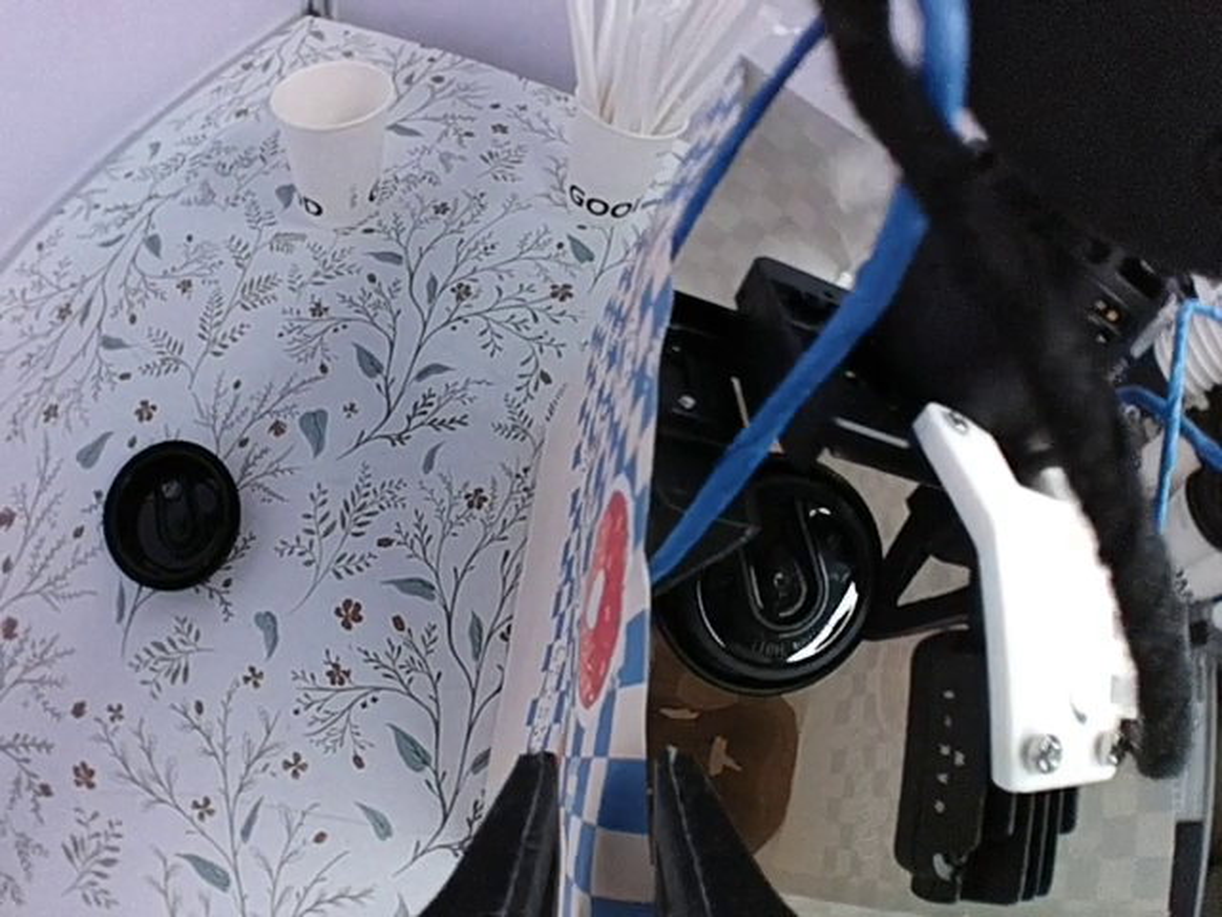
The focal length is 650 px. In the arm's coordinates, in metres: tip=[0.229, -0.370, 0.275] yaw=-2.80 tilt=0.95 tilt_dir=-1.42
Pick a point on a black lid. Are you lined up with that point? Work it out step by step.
Black lid: at (172, 514)
Going straight down, the gripper lands at: (483, 764)
Offset right in the image ≈ -0.202 m
Offset up in the image ≈ 0.122 m
Image right, in the arm's axes = (cos(yaw), sin(yaw)) = (cos(-2.80), sin(-2.80)) = (-0.942, -0.335)
Image up, in the arm's axes = (-sin(yaw), cos(yaw)) = (0.335, -0.942)
Move = offset right × image right + offset up × image up = -0.202 × (-0.942, -0.335) + 0.122 × (0.335, -0.942) = (0.231, -0.047) m
Goal = tip + move = (0.229, -0.370) + (0.231, -0.047) = (0.460, -0.417) m
Distance to move = √(0.231² + (-0.047)²) = 0.236 m
Lined up (within 0.02 m)? 0.236 ≥ 0.02, so no
